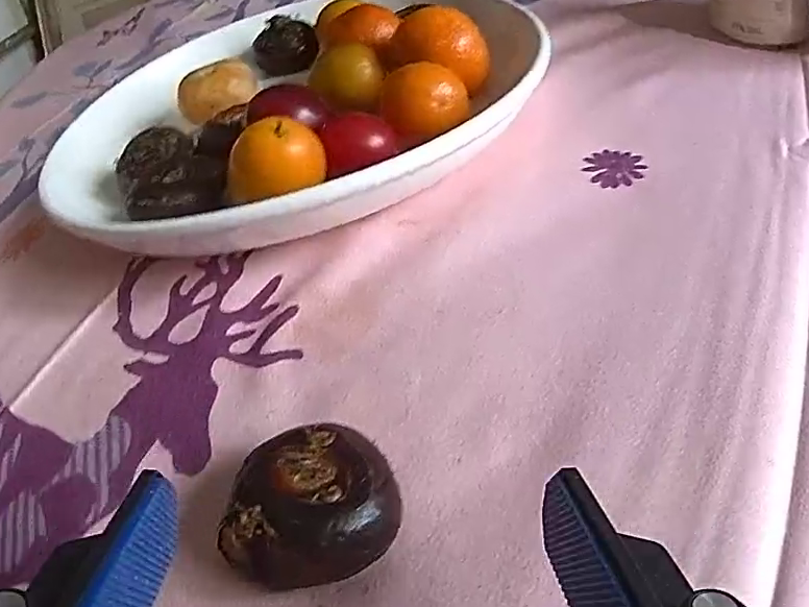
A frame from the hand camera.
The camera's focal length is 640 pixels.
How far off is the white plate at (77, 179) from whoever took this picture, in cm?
The white plate at (77, 179) sits about 30.1 cm away.
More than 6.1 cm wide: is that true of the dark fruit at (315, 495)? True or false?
False.
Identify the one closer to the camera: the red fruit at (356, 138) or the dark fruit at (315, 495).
It's the dark fruit.
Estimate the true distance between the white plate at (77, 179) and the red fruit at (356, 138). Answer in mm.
It's about 157 mm.
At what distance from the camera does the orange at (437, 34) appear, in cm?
25.8 cm or so.
